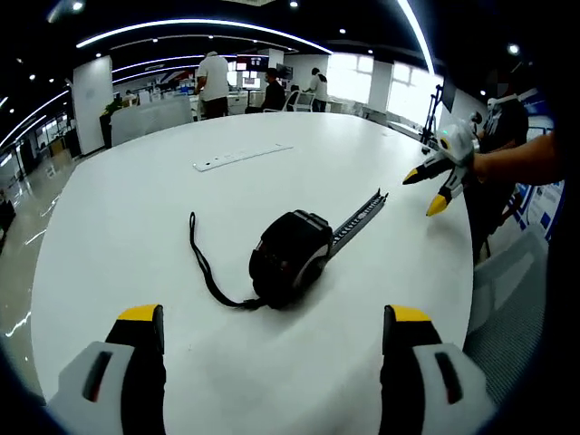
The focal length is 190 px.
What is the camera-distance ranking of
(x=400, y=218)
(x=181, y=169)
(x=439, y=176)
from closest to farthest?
(x=400, y=218) < (x=181, y=169) < (x=439, y=176)

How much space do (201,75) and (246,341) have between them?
3.167 meters

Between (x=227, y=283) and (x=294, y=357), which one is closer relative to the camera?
(x=294, y=357)

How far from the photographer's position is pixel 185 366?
118mm

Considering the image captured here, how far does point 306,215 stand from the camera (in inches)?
6.44

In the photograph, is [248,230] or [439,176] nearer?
[248,230]

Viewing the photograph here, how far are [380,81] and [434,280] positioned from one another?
20.766 feet

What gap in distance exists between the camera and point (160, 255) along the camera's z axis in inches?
8.20

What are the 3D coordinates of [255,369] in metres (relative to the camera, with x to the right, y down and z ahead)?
(-0.023, 0.126, 0.128)

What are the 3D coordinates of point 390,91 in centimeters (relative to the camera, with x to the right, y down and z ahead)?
(318.5, -383.9, 396.0)

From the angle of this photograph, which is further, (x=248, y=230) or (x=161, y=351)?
(x=248, y=230)

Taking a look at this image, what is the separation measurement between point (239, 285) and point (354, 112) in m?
6.502

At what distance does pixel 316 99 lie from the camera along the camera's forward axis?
160.12 inches

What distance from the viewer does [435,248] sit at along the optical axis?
26.2 centimetres

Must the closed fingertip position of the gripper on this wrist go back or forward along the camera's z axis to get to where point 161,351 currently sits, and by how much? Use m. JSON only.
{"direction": "back", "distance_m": 0.051}

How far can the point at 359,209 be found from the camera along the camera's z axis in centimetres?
31.5

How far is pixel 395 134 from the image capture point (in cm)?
129.1

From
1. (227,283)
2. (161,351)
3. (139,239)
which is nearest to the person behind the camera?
(161,351)

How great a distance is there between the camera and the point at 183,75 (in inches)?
162.94

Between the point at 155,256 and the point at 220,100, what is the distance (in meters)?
3.053

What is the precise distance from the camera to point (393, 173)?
1.665 feet

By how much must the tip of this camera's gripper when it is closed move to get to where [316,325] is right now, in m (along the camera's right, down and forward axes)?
(0.031, 0.043, 0.050)

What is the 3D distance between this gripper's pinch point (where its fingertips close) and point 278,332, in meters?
0.062

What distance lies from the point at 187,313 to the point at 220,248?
0.093m

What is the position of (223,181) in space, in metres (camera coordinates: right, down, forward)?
(-0.113, -0.078, 0.355)

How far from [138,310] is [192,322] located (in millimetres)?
91

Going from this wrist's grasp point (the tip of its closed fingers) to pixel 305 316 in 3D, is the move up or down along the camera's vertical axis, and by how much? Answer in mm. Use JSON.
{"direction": "down", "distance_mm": 35}
